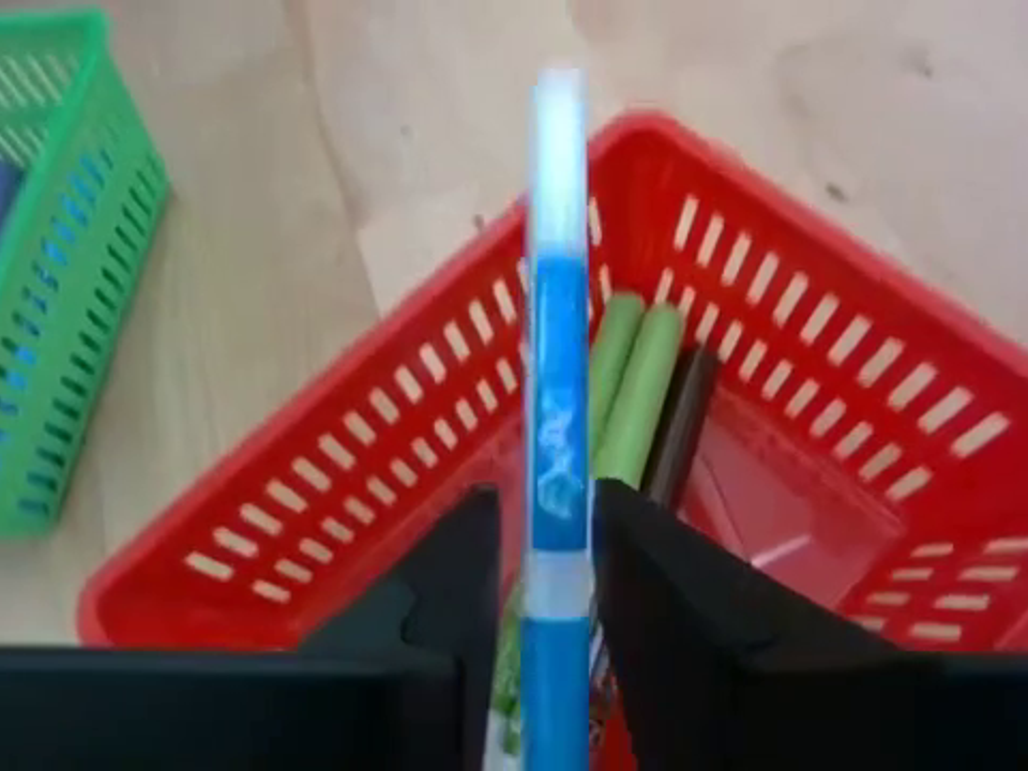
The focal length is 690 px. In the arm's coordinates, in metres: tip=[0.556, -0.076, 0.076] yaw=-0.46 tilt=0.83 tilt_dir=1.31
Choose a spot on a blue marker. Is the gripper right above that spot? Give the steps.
Blue marker: pixel (555, 450)
Going straight down, the gripper lands at: (541, 505)
Gap right in the image ≈ 0.005 m
Gap up in the image ≈ 0.004 m
Image right, in the arm's axes = (cos(yaw), sin(yaw)) = (cos(-0.46), sin(-0.46)) = (0.896, -0.444)
Image up, in the arm's axes = (-sin(yaw), cos(yaw)) = (0.444, 0.896)
Move = gap right * image right + gap up * image up = 0.005 * (0.896, -0.444) + 0.004 * (0.444, 0.896) = (0.006, 0.001) m
Target = tip + move = (0.556, -0.076) + (0.006, 0.001) = (0.562, -0.075) m
Length of the move = sqrt(0.006^2 + 0.001^2) = 0.006 m
Lined up (within 0.02 m)? 0.006 < 0.02, so yes
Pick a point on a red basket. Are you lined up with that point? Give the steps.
Red basket: pixel (855, 429)
Going straight down, the gripper lands at: (541, 505)
Gap right in the image ≈ 0.062 m
Gap up in the image ≈ 0.024 m
Image right, in the arm's axes = (cos(yaw), sin(yaw)) = (cos(-0.46), sin(-0.46)) = (0.896, -0.444)
Image up, in the arm's axes = (-sin(yaw), cos(yaw)) = (0.444, 0.896)
Move = gap right * image right + gap up * image up = 0.062 * (0.896, -0.444) + 0.024 * (0.444, 0.896) = (0.066, -0.006) m
Target = tip + move = (0.556, -0.076) + (0.066, -0.006) = (0.622, -0.082) m
Length of the move = sqrt(0.066^2 + (-0.006)^2) = 0.066 m
Lined up (within 0.02 m)? 0.066 >= 0.02, so no
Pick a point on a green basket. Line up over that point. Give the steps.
Green basket: pixel (41, 322)
Going straight down, the gripper lands at: (541, 505)
Gap right in the image ≈ -0.126 m
Gap up in the image ≈ 0.058 m
Image right, in the arm's axes = (cos(yaw), sin(yaw)) = (cos(-0.46), sin(-0.46)) = (0.896, -0.444)
Image up, in the arm's axes = (-sin(yaw), cos(yaw)) = (0.444, 0.896)
Move = gap right * image right + gap up * image up = -0.126 * (0.896, -0.444) + 0.058 * (0.444, 0.896) = (-0.087, 0.108) m
Target = tip + move = (0.556, -0.076) + (-0.087, 0.108) = (0.469, 0.032) m
Length of the move = sqrt((-0.087)^2 + 0.108^2) = 0.139 m
Lined up before moving (within 0.02 m)? 0.139 >= 0.02, so no
